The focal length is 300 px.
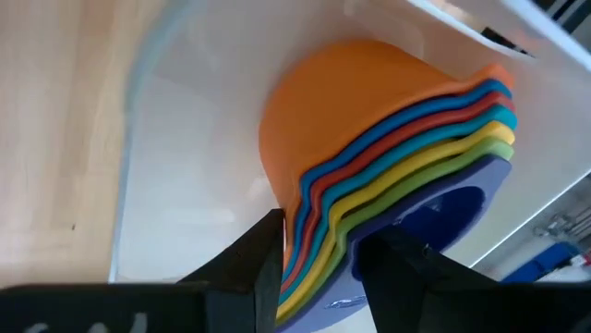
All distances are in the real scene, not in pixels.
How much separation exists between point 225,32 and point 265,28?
0.015m

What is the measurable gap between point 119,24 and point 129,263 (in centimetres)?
13.3

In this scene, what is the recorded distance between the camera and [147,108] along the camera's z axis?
119mm

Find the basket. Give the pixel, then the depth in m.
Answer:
(185, 185), 0.151 m

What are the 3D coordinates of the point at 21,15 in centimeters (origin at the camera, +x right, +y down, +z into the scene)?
(-8.0, -4.5, 8.7)

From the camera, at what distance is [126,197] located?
143 mm

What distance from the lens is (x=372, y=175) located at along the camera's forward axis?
0.081m

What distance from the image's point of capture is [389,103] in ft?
0.271

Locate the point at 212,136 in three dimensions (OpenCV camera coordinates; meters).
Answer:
(-0.037, -0.015, 0.137)

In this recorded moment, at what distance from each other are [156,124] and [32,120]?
1.62 inches

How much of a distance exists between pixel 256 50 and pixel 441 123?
7.5 centimetres

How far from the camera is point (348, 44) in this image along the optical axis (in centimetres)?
13.0

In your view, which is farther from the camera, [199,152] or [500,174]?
[199,152]

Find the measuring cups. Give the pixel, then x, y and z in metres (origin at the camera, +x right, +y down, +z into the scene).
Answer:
(388, 176), at (0.025, 0.002, 0.080)

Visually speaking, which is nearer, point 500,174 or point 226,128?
point 500,174

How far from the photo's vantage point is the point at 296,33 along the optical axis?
4.72 inches

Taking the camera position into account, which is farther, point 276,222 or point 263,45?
point 263,45

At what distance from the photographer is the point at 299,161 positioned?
9.4cm

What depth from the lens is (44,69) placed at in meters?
0.098
